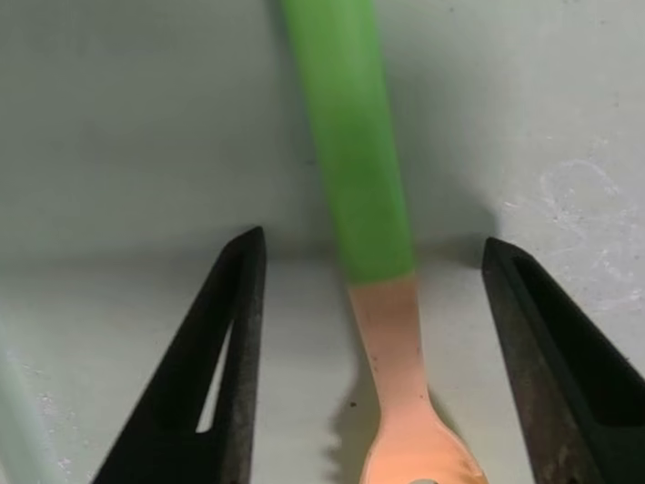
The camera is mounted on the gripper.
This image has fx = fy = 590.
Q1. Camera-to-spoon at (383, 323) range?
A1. Roughly 12.0 cm

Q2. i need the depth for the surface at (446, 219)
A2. Roughly 12.4 cm

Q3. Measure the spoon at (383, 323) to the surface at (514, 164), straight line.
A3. Roughly 4.2 cm

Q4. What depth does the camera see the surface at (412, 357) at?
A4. Roughly 12.4 cm

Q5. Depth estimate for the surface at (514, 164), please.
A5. Roughly 11.9 cm

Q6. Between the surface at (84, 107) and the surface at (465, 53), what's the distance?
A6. Roughly 7.2 cm

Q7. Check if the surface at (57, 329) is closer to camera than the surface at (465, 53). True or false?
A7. False

